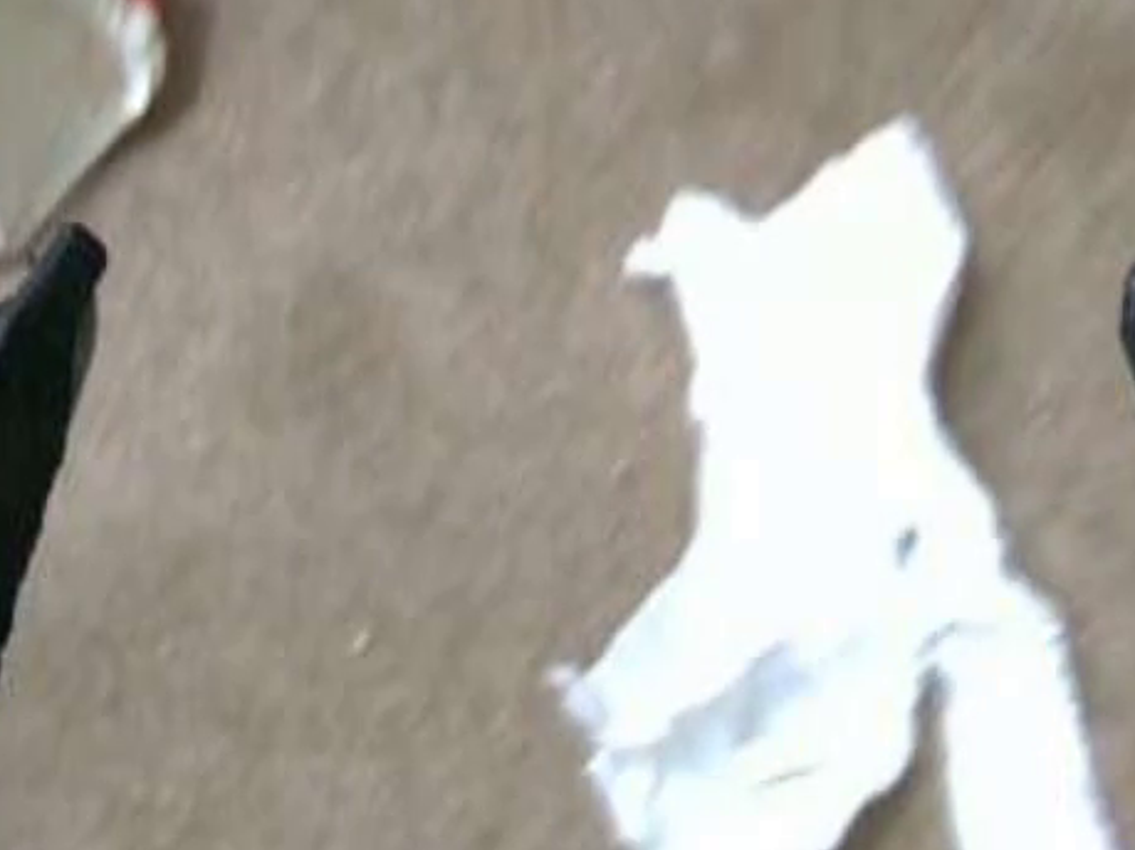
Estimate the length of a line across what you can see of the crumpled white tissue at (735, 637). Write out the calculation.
Real span ~ 13.7 cm
Edges: (557, 686), (1017, 561)
Apparent span = sqrt((1017 - 557)**2 + (686 - 561)**2) = 477 px
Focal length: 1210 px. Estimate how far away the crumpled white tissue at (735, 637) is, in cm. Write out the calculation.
Distance = focal length * real span / apparent span = 1210 * 13.7 / 477 = 34.8 cm
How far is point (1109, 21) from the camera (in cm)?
44.8
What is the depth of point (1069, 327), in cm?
39.1
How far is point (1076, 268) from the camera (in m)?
0.402
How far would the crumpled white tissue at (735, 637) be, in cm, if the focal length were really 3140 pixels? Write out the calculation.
Distance = focal length * real span / apparent span = 3140 * 13.7 / 477 = 90.2 cm
